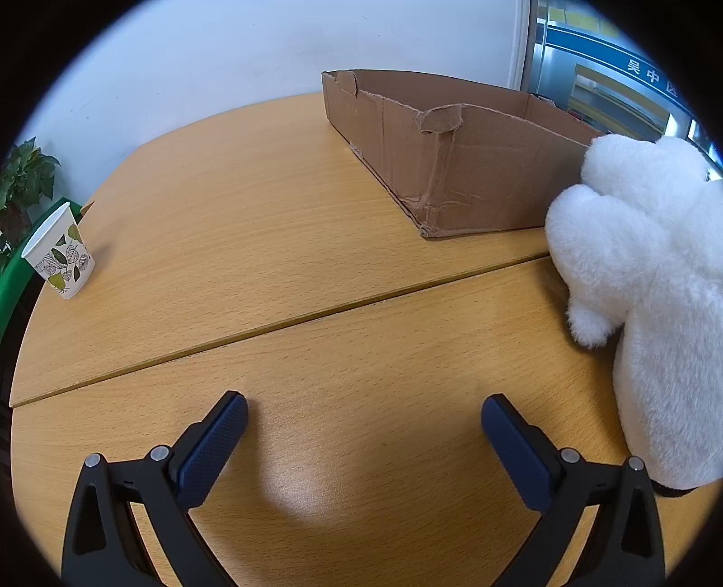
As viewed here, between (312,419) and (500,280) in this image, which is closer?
(312,419)

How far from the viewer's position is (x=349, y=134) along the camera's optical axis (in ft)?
0.828

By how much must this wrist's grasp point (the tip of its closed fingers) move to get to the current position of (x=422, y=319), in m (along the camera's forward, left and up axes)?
(0.002, -0.028, 0.031)

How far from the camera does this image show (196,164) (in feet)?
0.870

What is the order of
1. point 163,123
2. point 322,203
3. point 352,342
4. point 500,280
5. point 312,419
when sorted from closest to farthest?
point 312,419 < point 352,342 < point 500,280 < point 322,203 < point 163,123

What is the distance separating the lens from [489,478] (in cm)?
8.8

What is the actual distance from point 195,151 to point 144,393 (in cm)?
36.5

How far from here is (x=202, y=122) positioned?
17.77 inches

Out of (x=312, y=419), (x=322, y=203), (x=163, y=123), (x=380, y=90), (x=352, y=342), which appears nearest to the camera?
(x=312, y=419)

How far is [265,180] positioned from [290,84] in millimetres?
581

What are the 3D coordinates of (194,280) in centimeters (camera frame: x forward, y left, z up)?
(14.6, 10.3, 1.9)

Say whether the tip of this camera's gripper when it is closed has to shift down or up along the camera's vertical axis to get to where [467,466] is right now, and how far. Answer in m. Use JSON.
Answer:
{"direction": "down", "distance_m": 0.026}

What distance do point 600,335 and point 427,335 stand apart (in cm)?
9.4

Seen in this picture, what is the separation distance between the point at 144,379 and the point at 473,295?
0.181 m

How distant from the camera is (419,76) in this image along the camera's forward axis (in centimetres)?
26.5

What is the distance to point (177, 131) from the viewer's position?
43.8 centimetres

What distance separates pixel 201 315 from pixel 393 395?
10.7cm

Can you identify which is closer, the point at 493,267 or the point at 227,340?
the point at 227,340

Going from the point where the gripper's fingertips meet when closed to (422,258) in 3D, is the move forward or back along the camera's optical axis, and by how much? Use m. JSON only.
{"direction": "forward", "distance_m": 0.028}

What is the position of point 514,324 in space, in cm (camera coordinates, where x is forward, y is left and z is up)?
(12.8, -7.8, -0.7)

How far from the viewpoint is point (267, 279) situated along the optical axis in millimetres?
147

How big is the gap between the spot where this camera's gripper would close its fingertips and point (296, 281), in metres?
0.065

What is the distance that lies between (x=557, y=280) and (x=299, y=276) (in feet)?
0.543

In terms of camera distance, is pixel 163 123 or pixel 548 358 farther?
pixel 163 123

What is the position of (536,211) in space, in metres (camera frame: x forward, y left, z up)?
(0.171, -0.130, 0.076)

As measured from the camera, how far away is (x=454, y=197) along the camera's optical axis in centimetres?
14.6

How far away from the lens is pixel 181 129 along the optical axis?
0.448m
